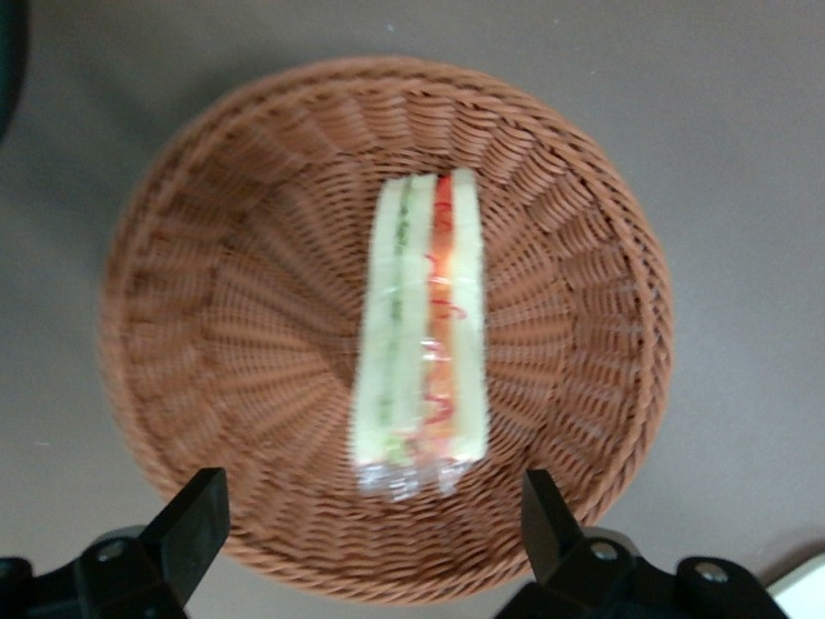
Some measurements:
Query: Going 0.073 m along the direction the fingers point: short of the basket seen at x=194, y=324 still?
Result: Yes
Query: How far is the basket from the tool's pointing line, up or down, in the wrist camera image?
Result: 0.026 m up
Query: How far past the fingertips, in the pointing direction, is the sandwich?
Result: 0.044 m
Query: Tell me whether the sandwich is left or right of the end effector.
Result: Right
